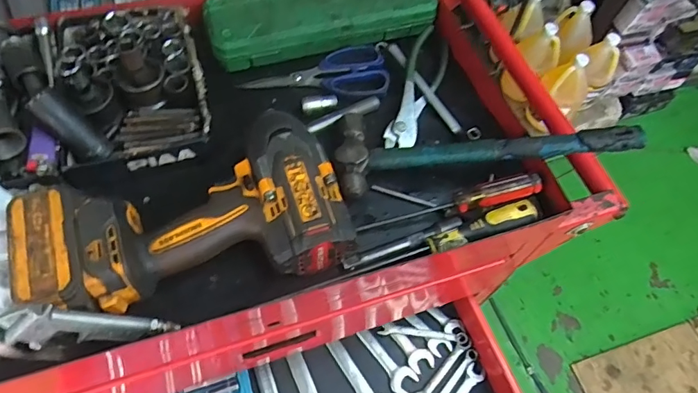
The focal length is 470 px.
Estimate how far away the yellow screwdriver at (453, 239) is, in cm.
44.8
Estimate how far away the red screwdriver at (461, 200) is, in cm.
47.5
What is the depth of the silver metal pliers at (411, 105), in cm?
55.4
